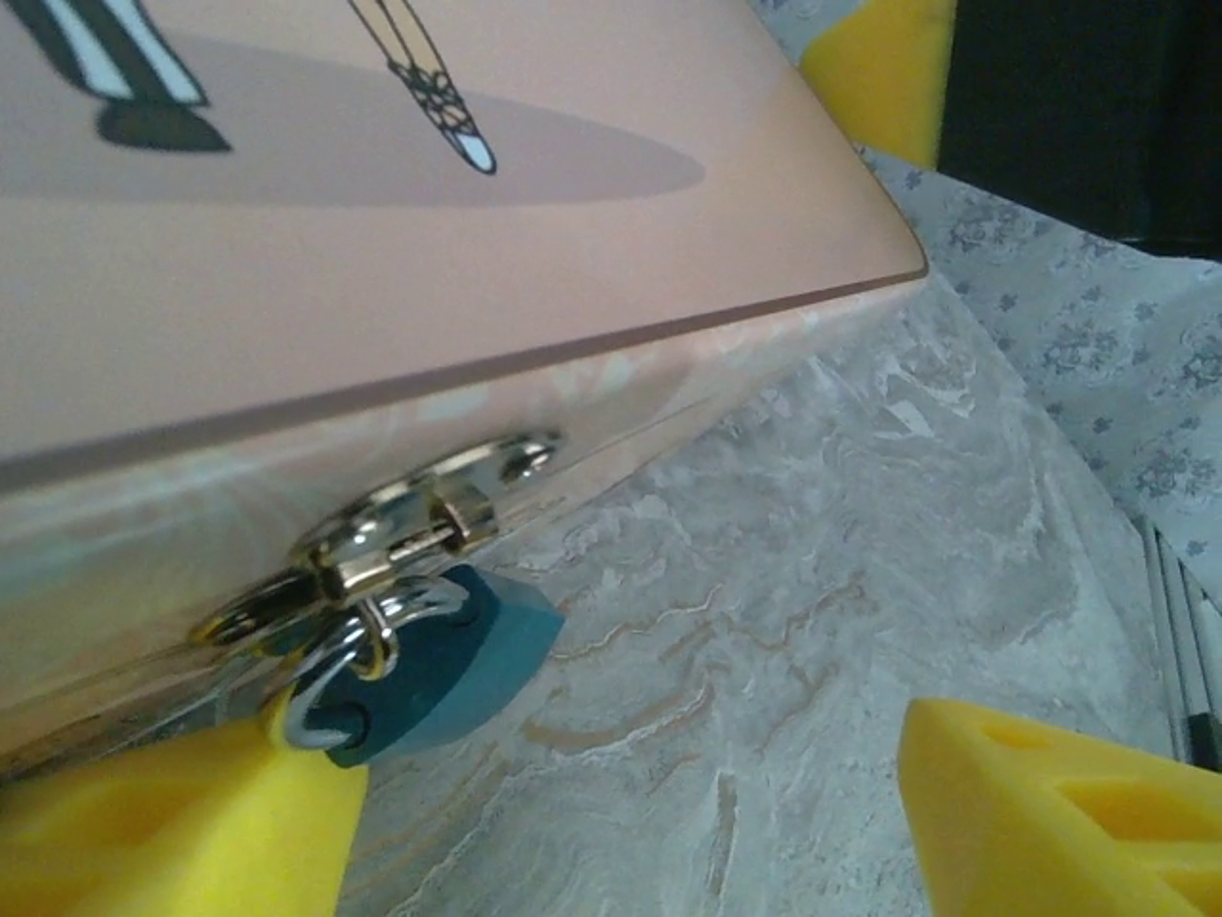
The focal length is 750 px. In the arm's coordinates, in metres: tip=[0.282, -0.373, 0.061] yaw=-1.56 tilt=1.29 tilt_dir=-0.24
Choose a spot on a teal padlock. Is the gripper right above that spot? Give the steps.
Teal padlock: pixel (457, 660)
Spot straight below the gripper: (442, 818)
Gap right in the image ≈ -0.024 m
Gap up in the image ≈ 0.001 m
Image right, in the arm's axes = (cos(yaw), sin(yaw)) = (cos(-1.56), sin(-1.56)) = (0.011, -1.000)
Image up, in the arm's axes = (-sin(yaw), cos(yaw)) = (1.000, 0.011)
Move = gap right × image right + gap up × image up = -0.024 × (0.011, -1.000) + 0.001 × (1.000, 0.011) = (0.001, 0.024) m
Goal = tip + move = (0.282, -0.373) + (0.001, 0.024) = (0.283, -0.349) m
Distance to move = √(0.001² + 0.024²) = 0.024 m
Lined up (within 0.02 m)? 0.024 ≥ 0.02, so no
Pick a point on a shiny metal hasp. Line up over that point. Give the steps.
Shiny metal hasp: pixel (411, 526)
Spot straight below the gripper: (442, 818)
Gap right in the image ≈ -0.041 m
Gap up in the image ≈ -0.001 m
Image right, in the arm's axes = (cos(yaw), sin(yaw)) = (cos(-1.56), sin(-1.56)) = (0.011, -1.000)
Image up, in the arm's axes = (-sin(yaw), cos(yaw)) = (1.000, 0.011)
Move = gap right × image right + gap up × image up = -0.041 × (0.011, -1.000) + (-0.001) × (1.000, 0.011) = (-0.001, 0.041) m
Goal = tip + move = (0.282, -0.373) + (-0.001, 0.041) = (0.281, -0.332) m
Distance to move = √((-0.001)² + 0.041²) = 0.041 m
Already lined up (within 0.02 m)? 0.041 ≥ 0.02, so no
